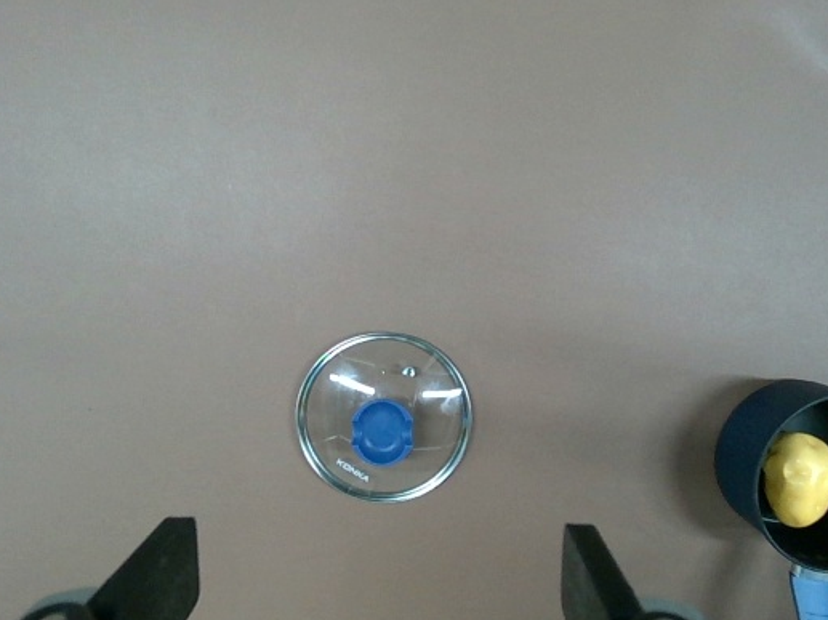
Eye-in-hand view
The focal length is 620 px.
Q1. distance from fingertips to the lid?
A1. 0.402 meters

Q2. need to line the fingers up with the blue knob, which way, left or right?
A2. Left

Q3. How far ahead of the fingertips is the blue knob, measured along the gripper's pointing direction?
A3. 0.396 meters

